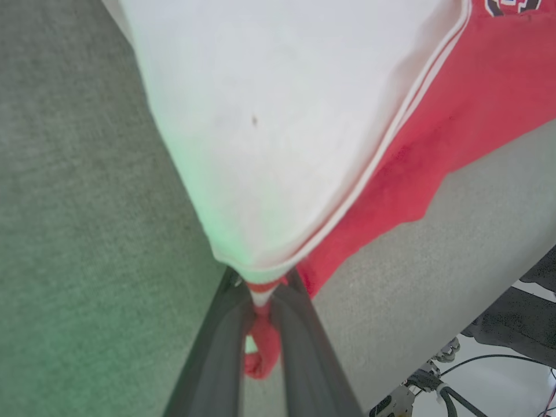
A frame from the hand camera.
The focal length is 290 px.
The estimated depth of the point at column 378, row 213 from the camera is 12.3 centimetres.
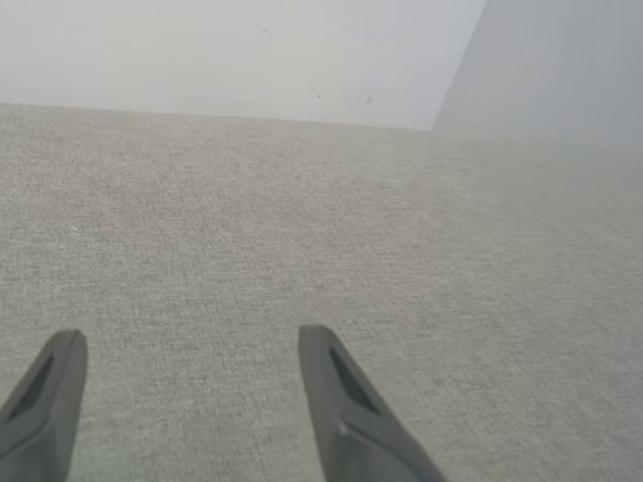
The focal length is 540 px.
The estimated depth of the point at column 613, row 175 from the camera is 42.6 centimetres.
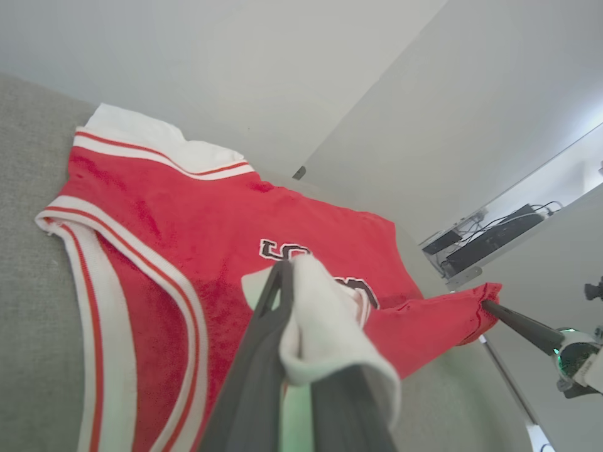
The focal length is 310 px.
The estimated depth of the point at column 143, row 425 from the camera is 14.9 centimetres.
